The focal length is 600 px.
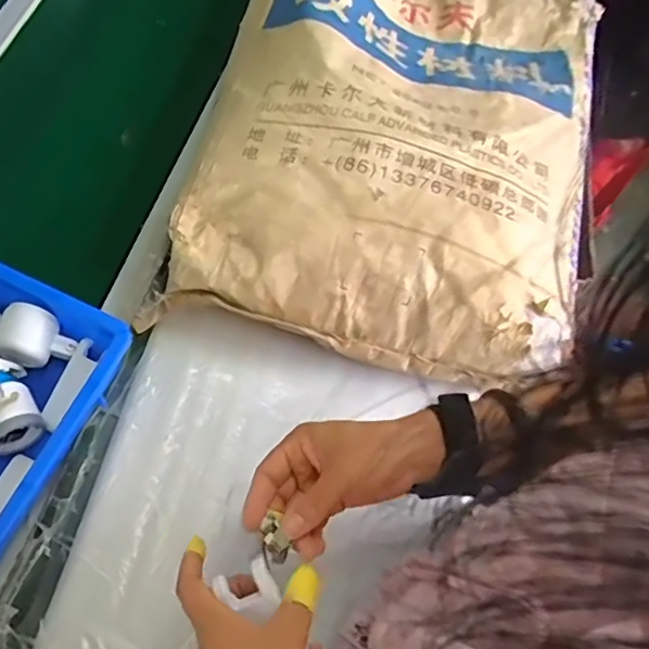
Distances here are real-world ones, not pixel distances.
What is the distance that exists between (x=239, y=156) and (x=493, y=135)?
28.6cm

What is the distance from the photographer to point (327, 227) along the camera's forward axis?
2.050 feet

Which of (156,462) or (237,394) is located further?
(237,394)

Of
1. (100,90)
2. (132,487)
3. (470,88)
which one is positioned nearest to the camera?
(132,487)

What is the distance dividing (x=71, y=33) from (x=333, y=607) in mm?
889

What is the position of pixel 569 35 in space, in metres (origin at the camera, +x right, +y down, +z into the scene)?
(0.330, -0.398, 0.932)

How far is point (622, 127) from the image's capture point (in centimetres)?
133.1

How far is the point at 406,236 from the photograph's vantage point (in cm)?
63.3

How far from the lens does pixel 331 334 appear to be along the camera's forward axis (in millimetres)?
647

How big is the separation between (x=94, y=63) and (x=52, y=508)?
0.706 meters

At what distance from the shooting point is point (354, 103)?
69.2cm

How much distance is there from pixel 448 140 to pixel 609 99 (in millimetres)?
727

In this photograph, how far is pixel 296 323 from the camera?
640 mm

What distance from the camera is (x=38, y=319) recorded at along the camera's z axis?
1.928 ft

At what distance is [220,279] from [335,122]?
213 mm

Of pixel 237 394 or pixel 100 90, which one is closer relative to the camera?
pixel 237 394

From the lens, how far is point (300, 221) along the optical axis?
0.627m

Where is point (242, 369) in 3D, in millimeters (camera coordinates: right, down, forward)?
(-91, 50, 647)

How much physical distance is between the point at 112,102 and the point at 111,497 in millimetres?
671

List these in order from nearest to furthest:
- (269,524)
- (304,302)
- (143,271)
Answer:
1. (269,524)
2. (304,302)
3. (143,271)

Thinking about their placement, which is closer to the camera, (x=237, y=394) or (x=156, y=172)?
(x=237, y=394)

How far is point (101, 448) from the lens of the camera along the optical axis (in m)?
0.594

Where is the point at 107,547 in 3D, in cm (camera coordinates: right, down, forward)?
(-20.8, 21.5, 54.4)
